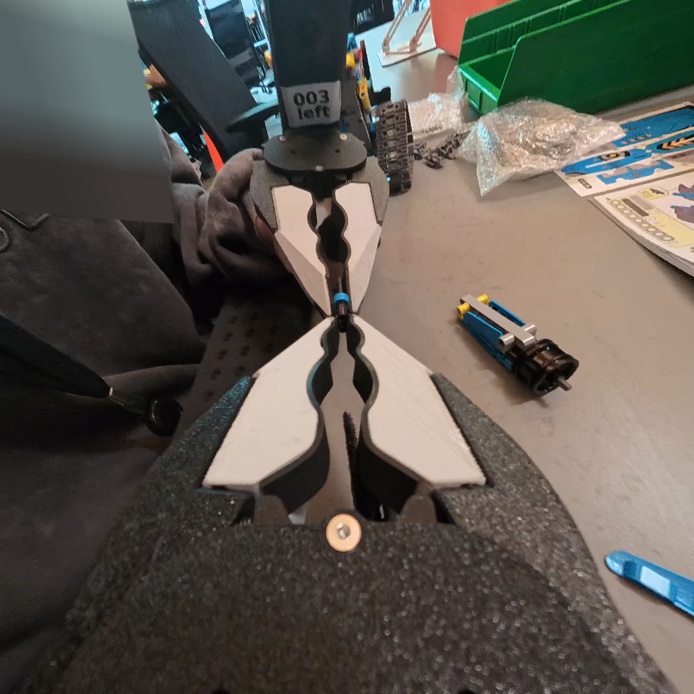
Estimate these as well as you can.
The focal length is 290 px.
1. From where this photo was taken, how far away is the spot at pixel (338, 76)? Tell me briefly.
Roughly 18.4 cm from the viewpoint.
2. Could you estimate how far the spot at pixel (259, 281) is from the camera? Tell me briefly.
Looks like 30.8 cm.
3. closer one? the spot at pixel (547, 129) / the spot at pixel (630, 542)
Tell me briefly.
Pretty sure it's the spot at pixel (630, 542).
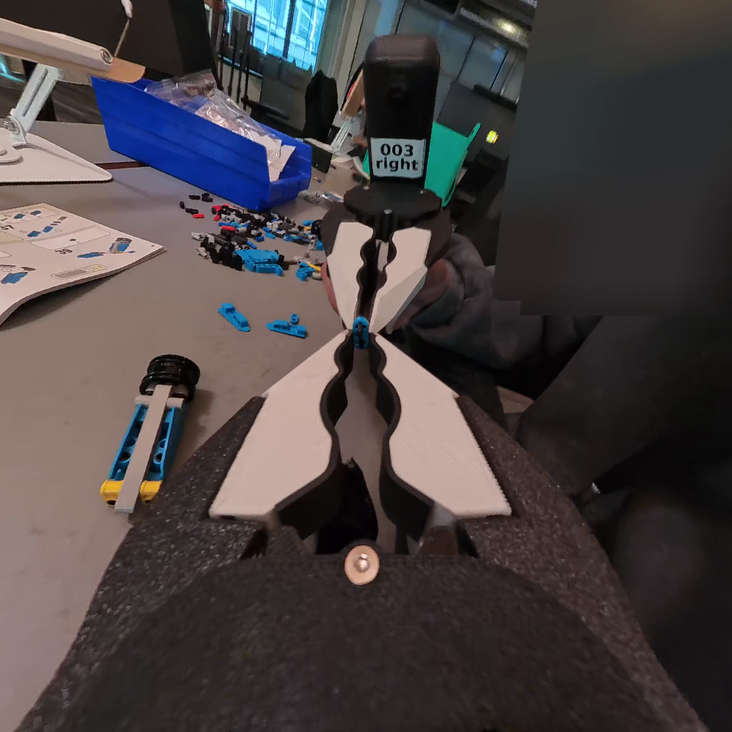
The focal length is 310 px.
4. From where this photo was taken, how far away is the spot at pixel (326, 133)? Tell me briefly.
Roughly 273.1 cm from the viewpoint.
5. Could you estimate how far the spot at pixel (127, 408) is from the camera? Tell me briefly.
Looks like 19.6 cm.
6. closer one? the spot at pixel (87, 3) / the spot at pixel (633, 374)
Tell me briefly.
Pretty sure it's the spot at pixel (633, 374).
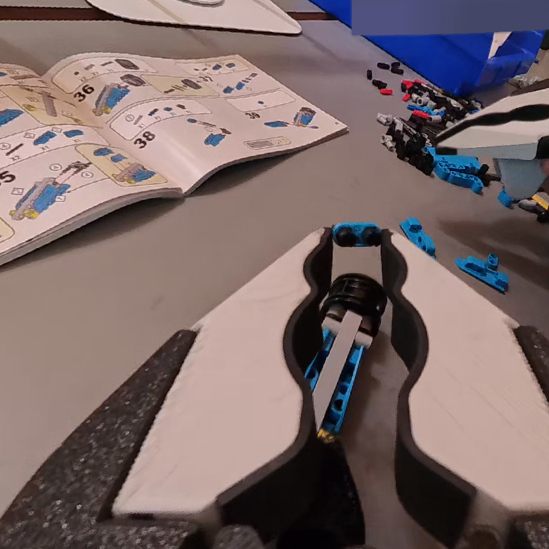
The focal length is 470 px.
7. From where this photo was taken, how far away is the spot at pixel (359, 67)? Tell me briefly.
Roughly 52.5 cm from the viewpoint.
8. Could you estimate how far the spot at pixel (190, 250) is from the camera? Tell me briefly.
Looks like 26.0 cm.
9. closer one? the spot at pixel (159, 267) / the spot at pixel (187, 85)
Tell me briefly.
Pretty sure it's the spot at pixel (159, 267).
